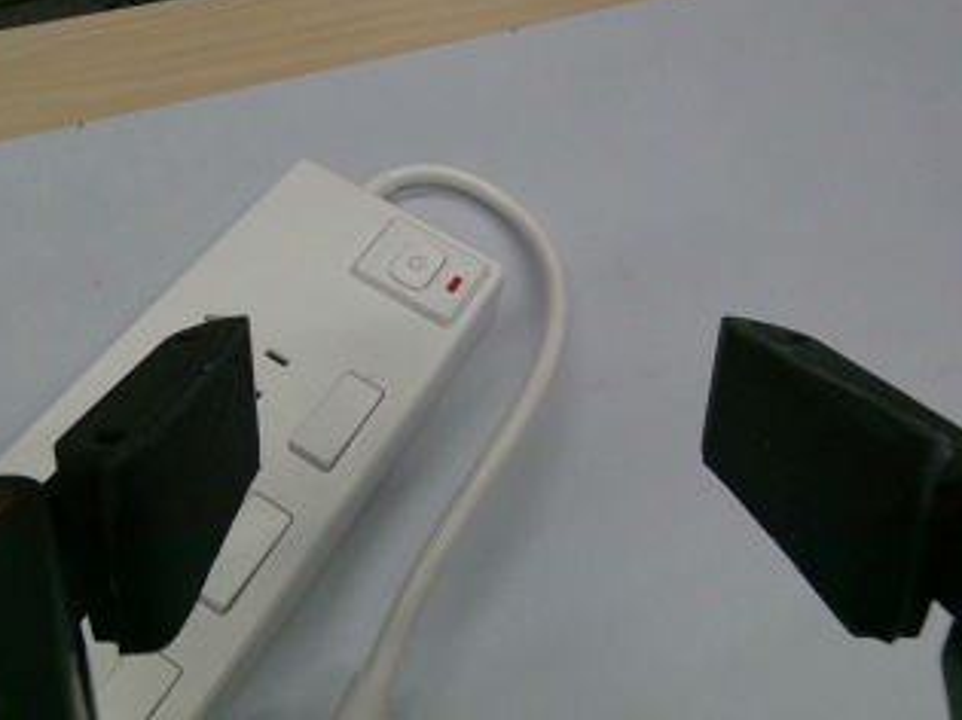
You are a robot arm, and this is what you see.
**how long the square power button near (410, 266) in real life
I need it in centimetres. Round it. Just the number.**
4

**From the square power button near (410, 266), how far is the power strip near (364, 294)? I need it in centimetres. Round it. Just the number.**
2

